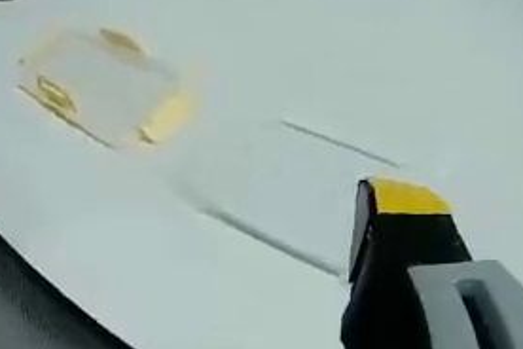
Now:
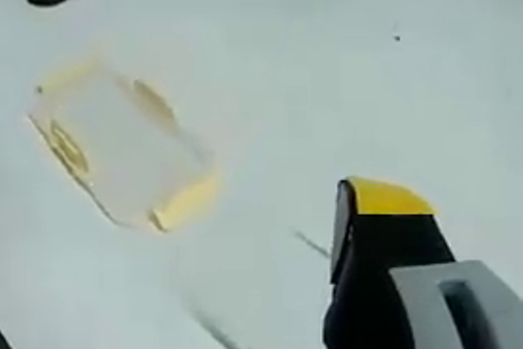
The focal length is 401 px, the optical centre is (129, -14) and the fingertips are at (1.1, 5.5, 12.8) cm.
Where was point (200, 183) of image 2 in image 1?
[175, 97]
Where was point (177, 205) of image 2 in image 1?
[160, 120]
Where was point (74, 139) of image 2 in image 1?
[60, 86]
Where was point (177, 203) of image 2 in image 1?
[159, 118]
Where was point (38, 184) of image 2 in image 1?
[37, 134]
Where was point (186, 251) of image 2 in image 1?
[176, 155]
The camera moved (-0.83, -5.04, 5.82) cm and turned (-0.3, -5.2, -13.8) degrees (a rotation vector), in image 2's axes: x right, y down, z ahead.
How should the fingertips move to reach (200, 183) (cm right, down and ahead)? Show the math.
Same point in image 1: (175, 97)
Lens distortion: too large to triangulate
Depth ≈ 30.9 cm
Right of the camera ≈ 6.1 cm
Down from the camera ≈ 16.7 cm
From the fingertips = (right, down, depth) − fingertips = (6.1, 16.7, 30.9) − (1.1, 5.5, 12.8) = (5.0, 11.2, 18.1) cm
Between the fingers? no
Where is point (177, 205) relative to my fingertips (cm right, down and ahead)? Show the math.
Same point in image 1: (160, 120)
Lens distortion: too large to triangulate
Depth ≈ 28.9 cm
Right of the camera ≈ 3.9 cm
Down from the camera ≈ 17.8 cm
From the fingertips = (right, down, depth) − fingertips = (3.9, 17.8, 28.9) − (1.1, 5.5, 12.8) = (2.8, 12.3, 16.1) cm
Between the fingers? no
